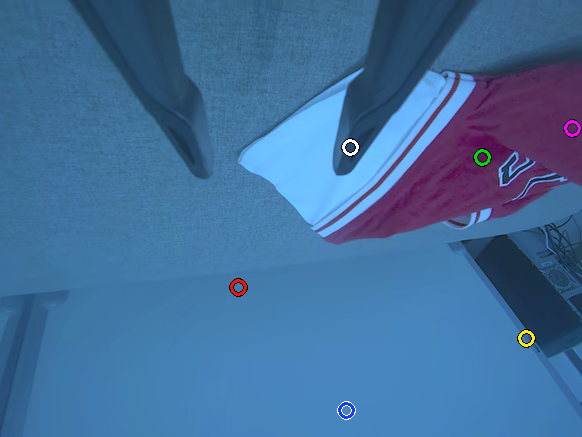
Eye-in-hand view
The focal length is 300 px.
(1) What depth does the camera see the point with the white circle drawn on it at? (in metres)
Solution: 0.091 m
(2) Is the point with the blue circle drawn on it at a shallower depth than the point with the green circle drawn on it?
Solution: no
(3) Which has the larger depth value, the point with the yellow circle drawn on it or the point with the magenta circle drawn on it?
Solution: the point with the yellow circle drawn on it
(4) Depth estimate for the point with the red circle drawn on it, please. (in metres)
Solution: 0.597 m
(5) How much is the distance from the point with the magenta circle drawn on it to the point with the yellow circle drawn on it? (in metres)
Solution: 0.605 m
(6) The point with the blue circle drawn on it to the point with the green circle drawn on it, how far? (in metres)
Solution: 0.439 m
